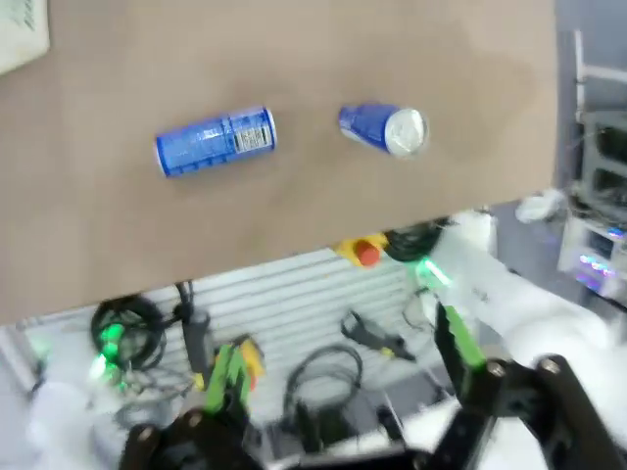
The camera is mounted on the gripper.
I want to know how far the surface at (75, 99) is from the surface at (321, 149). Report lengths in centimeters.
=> About 31.5 cm apart.
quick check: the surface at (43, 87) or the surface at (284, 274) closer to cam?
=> The closer one is the surface at (43, 87).
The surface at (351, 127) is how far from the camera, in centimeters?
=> I'd say 39.3 cm.
